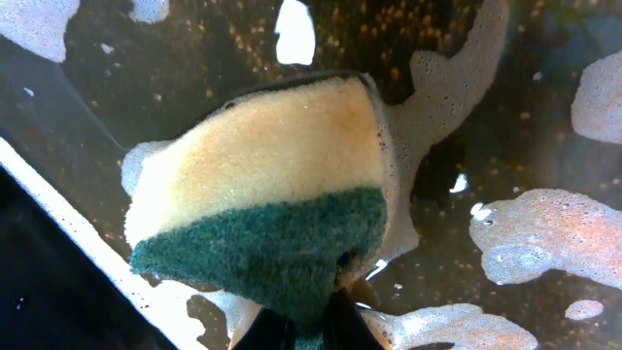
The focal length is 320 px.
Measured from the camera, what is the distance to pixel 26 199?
0.097 metres

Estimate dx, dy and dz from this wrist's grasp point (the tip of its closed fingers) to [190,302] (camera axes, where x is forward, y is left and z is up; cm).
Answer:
(2.0, 4.3, -1.3)

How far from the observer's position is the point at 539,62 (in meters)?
0.061

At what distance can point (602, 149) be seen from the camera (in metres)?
0.067

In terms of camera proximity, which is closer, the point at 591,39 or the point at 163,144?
the point at 591,39

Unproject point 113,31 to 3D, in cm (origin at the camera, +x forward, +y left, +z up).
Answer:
(6.7, 4.2, 3.1)

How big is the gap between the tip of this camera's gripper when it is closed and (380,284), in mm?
23

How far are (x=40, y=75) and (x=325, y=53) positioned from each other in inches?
2.73

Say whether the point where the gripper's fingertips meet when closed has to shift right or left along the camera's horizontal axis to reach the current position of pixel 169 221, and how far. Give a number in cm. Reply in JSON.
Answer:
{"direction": "left", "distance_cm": 3.7}

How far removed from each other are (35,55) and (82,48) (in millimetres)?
14

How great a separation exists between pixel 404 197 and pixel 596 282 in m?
0.057

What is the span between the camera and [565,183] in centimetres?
7.2

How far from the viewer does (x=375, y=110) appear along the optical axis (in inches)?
2.99

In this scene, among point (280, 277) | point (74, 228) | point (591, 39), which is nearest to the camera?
point (591, 39)

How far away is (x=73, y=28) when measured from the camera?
0.225 feet

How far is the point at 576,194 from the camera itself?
0.073 metres

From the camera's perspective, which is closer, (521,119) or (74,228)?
(521,119)

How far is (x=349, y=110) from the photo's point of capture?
0.249ft

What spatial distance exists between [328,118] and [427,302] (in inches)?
2.64

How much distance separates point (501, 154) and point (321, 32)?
4.9cm

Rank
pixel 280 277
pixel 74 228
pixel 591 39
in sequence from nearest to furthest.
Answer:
pixel 591 39, pixel 280 277, pixel 74 228

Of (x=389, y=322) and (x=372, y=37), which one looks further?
(x=389, y=322)

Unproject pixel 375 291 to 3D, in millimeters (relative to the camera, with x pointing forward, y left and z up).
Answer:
(101, -22, -38)

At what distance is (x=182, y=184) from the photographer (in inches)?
3.27

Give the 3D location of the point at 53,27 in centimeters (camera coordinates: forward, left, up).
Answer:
(7.0, 5.7, 3.3)
